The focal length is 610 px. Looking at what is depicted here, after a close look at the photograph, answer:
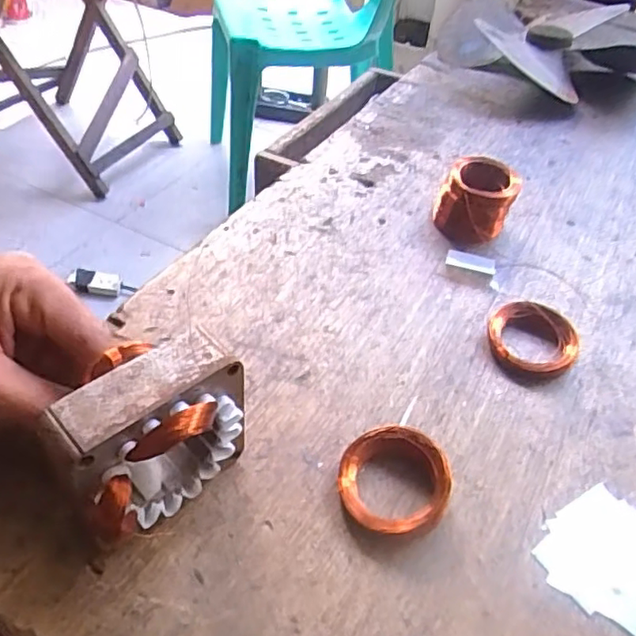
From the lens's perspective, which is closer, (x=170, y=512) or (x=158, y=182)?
(x=170, y=512)

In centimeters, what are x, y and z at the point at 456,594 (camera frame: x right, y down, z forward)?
(5.8, 11.6, 25.7)

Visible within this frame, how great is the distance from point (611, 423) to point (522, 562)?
10.1cm

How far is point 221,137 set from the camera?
181.5 cm

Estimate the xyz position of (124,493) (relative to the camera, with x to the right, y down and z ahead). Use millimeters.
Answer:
(-72, 65, 229)

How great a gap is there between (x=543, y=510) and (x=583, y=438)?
53 mm

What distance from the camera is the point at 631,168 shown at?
0.52m

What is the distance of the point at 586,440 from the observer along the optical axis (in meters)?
0.32

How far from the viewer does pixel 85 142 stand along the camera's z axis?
1538 mm

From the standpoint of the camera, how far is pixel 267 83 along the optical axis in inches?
77.84

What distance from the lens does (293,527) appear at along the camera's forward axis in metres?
0.27

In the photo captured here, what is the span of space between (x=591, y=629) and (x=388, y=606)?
8.3 cm

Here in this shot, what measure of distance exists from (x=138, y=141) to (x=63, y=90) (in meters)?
0.52

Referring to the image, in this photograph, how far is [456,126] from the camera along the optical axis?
55.5cm

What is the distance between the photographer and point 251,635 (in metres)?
0.24

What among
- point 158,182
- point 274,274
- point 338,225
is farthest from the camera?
point 158,182

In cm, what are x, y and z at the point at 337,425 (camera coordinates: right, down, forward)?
(1.0, 5.5, 31.4)

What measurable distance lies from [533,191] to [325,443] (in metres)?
0.29

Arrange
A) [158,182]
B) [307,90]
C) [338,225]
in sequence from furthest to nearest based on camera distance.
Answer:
[307,90] → [158,182] → [338,225]

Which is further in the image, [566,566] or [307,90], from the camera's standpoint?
[307,90]

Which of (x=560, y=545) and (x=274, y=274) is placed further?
(x=274, y=274)

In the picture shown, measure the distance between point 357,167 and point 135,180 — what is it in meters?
1.28

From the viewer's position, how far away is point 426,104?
585 mm
